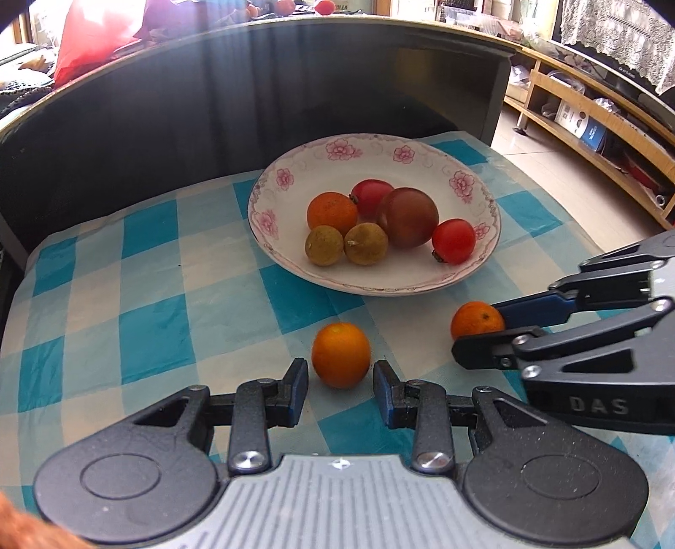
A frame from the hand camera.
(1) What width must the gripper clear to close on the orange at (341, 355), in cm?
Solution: ~2.9 centimetres.
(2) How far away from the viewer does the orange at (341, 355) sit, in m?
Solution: ~0.143 metres.
